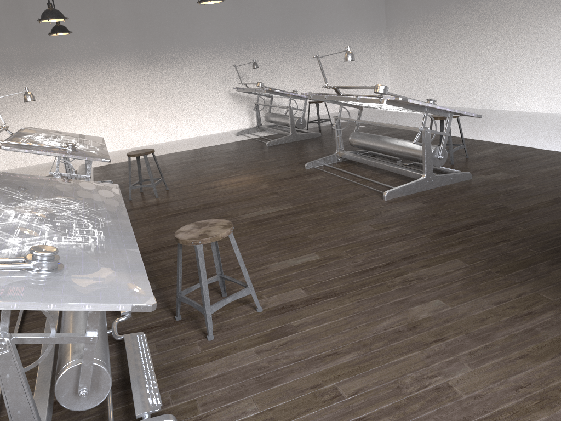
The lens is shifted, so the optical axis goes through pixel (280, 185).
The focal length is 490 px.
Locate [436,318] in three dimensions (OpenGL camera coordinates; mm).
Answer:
(782, -668, -2426)

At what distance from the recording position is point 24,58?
28.3 ft

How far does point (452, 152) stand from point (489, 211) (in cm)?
163

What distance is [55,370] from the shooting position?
2.21 metres

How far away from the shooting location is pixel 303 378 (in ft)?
6.89

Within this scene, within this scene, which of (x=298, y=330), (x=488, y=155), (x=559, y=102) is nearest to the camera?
(x=298, y=330)

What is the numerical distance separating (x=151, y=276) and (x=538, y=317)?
2.37m

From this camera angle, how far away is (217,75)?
9.95 meters

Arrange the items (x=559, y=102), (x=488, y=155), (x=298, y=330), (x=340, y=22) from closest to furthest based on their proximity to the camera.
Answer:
(x=298, y=330)
(x=488, y=155)
(x=559, y=102)
(x=340, y=22)

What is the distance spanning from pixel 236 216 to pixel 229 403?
8.31 feet

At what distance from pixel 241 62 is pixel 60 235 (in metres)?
8.45

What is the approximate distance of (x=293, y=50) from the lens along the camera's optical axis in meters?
10.4

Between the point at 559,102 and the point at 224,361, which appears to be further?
the point at 559,102

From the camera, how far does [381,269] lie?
3033 mm

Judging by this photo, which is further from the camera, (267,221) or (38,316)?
(267,221)

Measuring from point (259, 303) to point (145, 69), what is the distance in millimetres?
7722

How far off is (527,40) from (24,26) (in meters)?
8.49

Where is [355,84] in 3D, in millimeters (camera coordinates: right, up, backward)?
(1729, 2317, -11139)

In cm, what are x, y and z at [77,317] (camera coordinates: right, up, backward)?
(-89, -58, -213)

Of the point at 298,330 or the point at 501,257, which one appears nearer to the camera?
the point at 298,330

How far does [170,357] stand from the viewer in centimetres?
239

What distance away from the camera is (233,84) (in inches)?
398

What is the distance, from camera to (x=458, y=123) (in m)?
5.40
